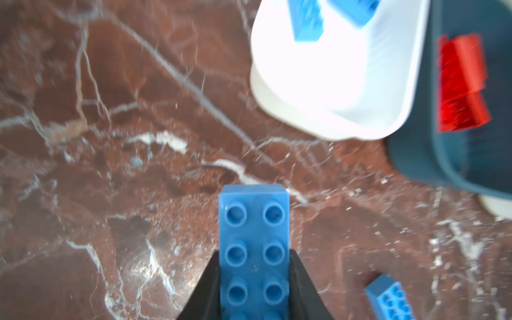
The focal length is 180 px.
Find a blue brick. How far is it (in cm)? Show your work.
Location: (253, 207)
Opposite edges: (219, 252), (289, 252)
Apparent size = 289 - 219 = 70 px
Real size ≈ 3.1 cm
Distance from the camera = focal length * real size / apparent size = 180 * 3.1 / 70 = 8.0 cm
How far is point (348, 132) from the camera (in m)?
0.160
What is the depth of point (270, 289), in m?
0.079
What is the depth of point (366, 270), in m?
0.216
